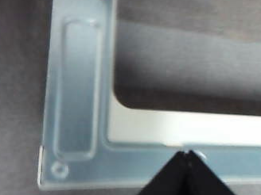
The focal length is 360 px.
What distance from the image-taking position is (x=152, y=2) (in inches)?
10.08

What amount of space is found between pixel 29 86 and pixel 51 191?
65mm

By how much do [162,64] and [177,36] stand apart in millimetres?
25

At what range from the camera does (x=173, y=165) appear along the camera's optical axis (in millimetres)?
116

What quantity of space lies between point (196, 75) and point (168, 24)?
43 millimetres

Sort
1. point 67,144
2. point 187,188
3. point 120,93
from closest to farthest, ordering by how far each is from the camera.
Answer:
point 187,188, point 67,144, point 120,93

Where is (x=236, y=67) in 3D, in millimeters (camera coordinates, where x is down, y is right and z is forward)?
(-23, 82, 274)

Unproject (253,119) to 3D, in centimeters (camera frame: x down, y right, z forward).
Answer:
(1.4, 7.9, 22.4)

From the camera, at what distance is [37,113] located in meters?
0.228

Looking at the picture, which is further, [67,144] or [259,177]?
[259,177]

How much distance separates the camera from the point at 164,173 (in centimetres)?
11.0

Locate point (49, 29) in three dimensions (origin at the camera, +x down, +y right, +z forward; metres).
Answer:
(-0.043, -0.049, 0.233)

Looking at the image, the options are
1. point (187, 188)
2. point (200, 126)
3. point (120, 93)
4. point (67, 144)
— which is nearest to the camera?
point (187, 188)

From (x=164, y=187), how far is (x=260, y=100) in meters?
0.204

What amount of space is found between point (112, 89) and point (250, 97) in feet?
0.430

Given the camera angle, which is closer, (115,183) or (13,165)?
(115,183)

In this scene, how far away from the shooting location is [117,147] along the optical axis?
19.2cm

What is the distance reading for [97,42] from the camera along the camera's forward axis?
0.644 ft

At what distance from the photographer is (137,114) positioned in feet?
0.653

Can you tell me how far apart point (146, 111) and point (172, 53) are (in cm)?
7.3

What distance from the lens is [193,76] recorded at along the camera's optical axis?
10.33 inches

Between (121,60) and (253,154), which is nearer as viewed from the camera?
(253,154)

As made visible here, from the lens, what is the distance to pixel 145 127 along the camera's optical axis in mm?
199
